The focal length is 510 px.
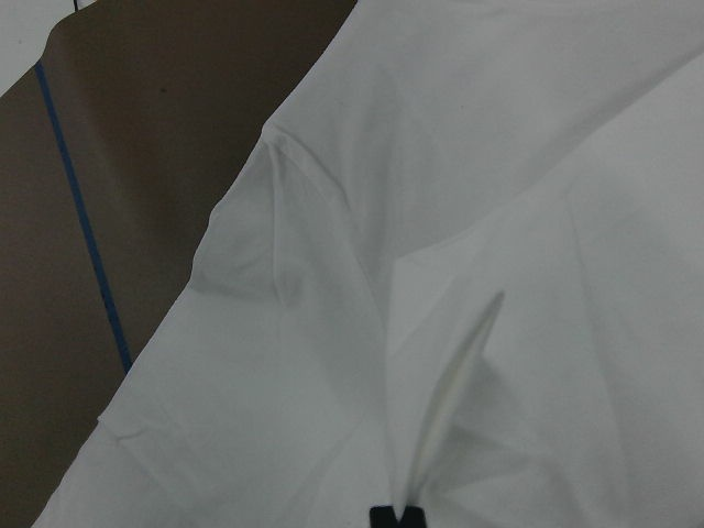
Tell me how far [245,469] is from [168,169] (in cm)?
23.0

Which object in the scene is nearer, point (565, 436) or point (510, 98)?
point (565, 436)

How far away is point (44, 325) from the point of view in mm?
449

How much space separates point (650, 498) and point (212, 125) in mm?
352

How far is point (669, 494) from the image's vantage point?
0.227m

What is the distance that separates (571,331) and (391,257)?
111 millimetres

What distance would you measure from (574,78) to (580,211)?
0.073 meters

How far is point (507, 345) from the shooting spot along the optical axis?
0.866ft

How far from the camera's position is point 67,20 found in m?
0.457

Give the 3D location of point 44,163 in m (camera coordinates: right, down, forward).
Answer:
(-0.280, -0.090, 0.461)

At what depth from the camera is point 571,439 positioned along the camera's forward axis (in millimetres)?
242

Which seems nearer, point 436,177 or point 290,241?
point 436,177

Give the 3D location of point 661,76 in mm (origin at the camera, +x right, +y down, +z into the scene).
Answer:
(156, -94, 257)

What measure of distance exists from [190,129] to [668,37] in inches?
12.34

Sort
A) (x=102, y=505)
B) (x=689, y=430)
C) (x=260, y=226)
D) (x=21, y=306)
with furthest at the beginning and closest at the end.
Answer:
(x=21, y=306), (x=102, y=505), (x=260, y=226), (x=689, y=430)

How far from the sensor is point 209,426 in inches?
14.36

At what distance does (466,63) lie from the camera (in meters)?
0.300

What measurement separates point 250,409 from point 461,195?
20.2 centimetres

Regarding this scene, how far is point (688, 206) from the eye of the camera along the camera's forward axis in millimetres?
248

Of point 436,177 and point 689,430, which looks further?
point 436,177

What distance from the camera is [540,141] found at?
28.0 centimetres

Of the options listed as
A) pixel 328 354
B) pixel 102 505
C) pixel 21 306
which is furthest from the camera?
pixel 21 306

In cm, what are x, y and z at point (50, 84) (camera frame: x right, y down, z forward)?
(-27.7, -16.3, 46.3)
